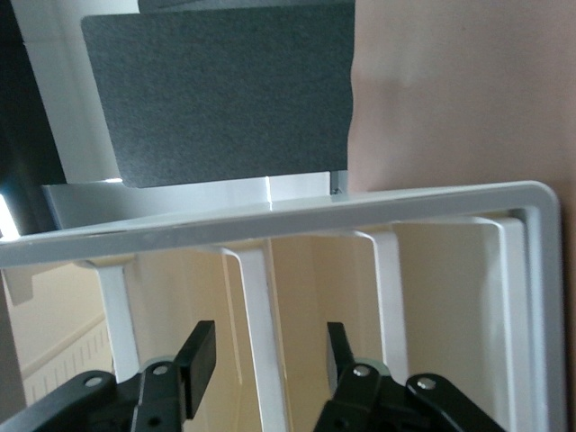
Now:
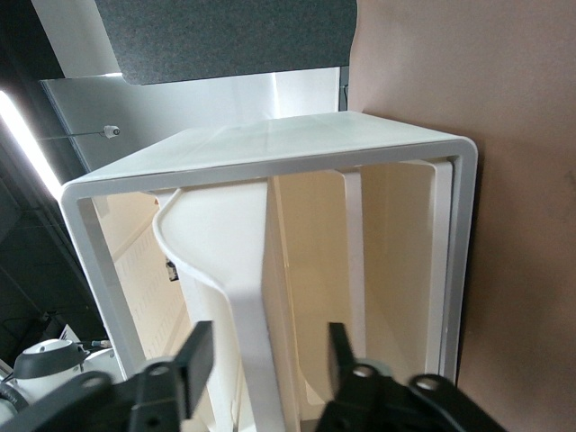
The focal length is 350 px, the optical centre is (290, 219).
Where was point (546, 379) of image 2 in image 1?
out of view
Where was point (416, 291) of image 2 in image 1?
hidden
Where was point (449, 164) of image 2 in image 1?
[517, 220]
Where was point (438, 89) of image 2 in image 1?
[470, 143]
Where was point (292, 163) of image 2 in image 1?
[300, 218]
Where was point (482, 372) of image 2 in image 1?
out of view
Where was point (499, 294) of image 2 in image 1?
out of view
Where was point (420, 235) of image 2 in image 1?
[474, 328]
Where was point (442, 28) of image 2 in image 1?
[466, 76]
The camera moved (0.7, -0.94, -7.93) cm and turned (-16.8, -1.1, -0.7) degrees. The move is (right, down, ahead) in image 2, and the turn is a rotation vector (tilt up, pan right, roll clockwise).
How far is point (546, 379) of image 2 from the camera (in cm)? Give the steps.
Match in image 1: out of view, so can't triangulate
Estimated depth ~ 20.0 cm
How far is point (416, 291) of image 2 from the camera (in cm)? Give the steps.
Match in image 1: hidden, so can't triangulate
Estimated depth ~ 34.3 cm
